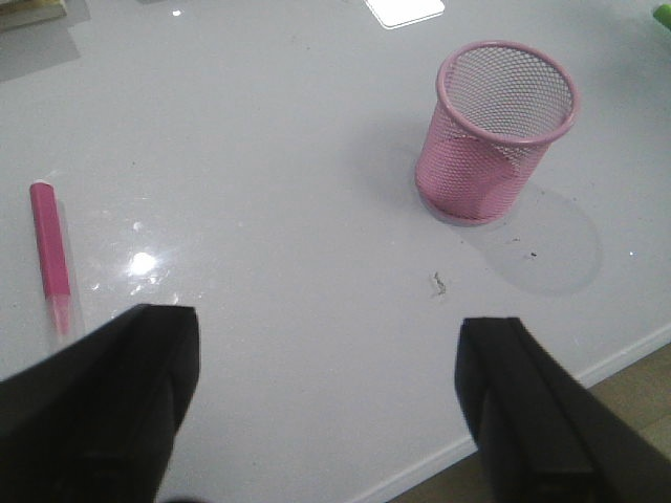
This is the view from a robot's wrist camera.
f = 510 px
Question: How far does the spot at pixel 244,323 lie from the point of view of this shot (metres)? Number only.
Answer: 0.341

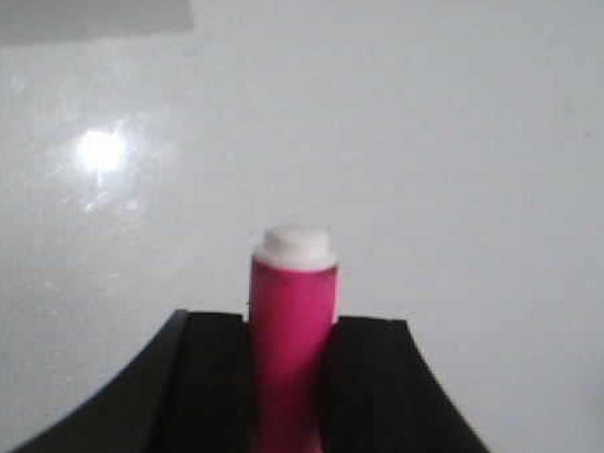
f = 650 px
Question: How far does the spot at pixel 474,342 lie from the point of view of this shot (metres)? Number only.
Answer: 0.287

